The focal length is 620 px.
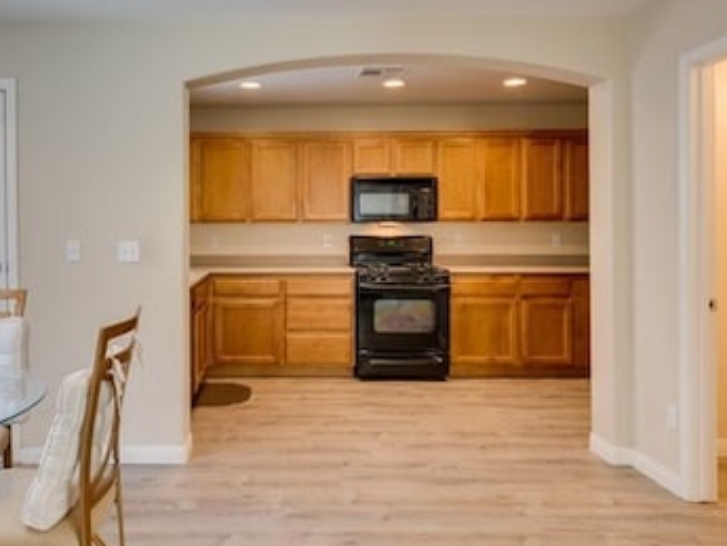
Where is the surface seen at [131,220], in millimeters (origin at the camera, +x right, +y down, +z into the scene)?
(-1261, -283, 3205)

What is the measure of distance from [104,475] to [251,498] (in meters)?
1.26

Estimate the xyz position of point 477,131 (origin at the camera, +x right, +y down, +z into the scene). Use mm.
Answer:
(953, -1249, 5658)

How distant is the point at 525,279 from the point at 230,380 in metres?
2.57

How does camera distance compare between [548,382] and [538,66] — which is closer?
[538,66]

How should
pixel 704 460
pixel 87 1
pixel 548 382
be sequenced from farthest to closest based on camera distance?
pixel 548 382
pixel 704 460
pixel 87 1

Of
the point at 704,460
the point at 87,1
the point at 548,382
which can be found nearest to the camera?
the point at 87,1

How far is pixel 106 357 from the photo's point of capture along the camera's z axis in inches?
63.4

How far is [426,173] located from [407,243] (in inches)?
25.1

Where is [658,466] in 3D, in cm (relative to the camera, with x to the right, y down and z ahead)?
(139, 93, 346)

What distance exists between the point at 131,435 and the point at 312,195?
2864mm

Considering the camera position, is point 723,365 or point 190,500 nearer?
point 190,500

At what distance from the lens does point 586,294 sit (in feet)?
18.3

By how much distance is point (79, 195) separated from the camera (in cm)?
314

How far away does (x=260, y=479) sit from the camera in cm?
316

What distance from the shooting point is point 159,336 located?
3.28 metres

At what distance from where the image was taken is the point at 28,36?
301 cm

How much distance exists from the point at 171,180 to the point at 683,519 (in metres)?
2.82

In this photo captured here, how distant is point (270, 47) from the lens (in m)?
3.22

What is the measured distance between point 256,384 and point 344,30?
291 cm

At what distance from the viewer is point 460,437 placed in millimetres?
3994

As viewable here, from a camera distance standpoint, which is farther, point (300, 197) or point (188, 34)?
point (300, 197)

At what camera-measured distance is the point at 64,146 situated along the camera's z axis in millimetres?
3099
